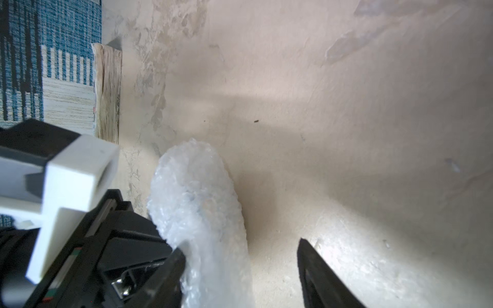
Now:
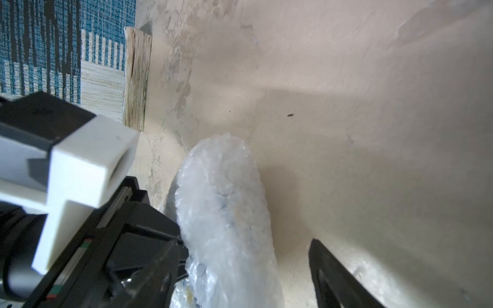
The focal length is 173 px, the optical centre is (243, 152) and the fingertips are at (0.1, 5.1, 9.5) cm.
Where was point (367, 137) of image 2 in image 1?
[314, 135]
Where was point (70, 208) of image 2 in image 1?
[63, 215]
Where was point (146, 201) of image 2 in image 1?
[131, 209]
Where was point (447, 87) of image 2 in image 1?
[361, 94]
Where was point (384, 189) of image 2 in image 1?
[329, 174]
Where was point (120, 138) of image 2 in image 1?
[103, 151]
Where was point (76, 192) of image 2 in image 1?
[68, 200]
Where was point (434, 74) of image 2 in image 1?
[352, 85]
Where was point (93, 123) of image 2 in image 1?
[79, 141]
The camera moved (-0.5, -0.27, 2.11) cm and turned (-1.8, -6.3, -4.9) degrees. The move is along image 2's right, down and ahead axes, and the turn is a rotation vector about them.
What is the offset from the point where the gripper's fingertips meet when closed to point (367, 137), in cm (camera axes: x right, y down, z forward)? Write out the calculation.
In image 1: (314, 135)
Lens distortion: small
Corrected for the turn = (314, 135) rotated by (1.8, 6.3, 4.9) degrees = (339, 136)
Disparity in x = 339 - 367 = -28 px
Pixels from centre = 339 - 243 = 96 px
Depth = (focal length * move right - pixels from centre * move ahead) / disparity = (173 * (-0.5) - 96 * 2.11) / (-28) = (-86.5 - 202.56) / (-28) = -289.06 / (-28) = 10.3 cm
Right of the camera = (x - centre x) * depth / focal length = (367 - 243) * 10.3 / 173 = 7.4 cm
Down from the camera = (y - centre y) * depth / focal length = (137 - 152) * 10.3 / 173 = -0.9 cm
From the fingertips = (right, down, depth) - fingertips = (7.4, -0.9, 10.3) - (0.1, 5.1, 9.5) = (7.3, -6.0, 0.8) cm
Between the fingers? no
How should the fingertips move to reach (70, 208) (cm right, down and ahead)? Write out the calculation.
In image 1: (63, 215)
Lens distortion: small
Corrected for the turn = (63, 215) rotated by (1.8, 6.3, 4.9) degrees = (96, 190)
Disparity in x = 96 - 70 = 26 px
Pixels from centre = 96 - 243 = -147 px
Depth = (focal length * move right - pixels from centre * move ahead) / disparity = (173 * (-0.5) - (-147) * 2.11) / 26 = (-86.5 - (-310.17)) / 26 = 223.67 / 26 = 8.6 cm
Right of the camera ~ -8.6 cm
Down from the camera ~ 2.6 cm
From the fingertips = (right, down, depth) - fingertips = (-8.6, 2.6, 8.6) - (0.1, 5.1, 9.5) = (-8.7, -2.5, -0.9) cm
Between the fingers? no
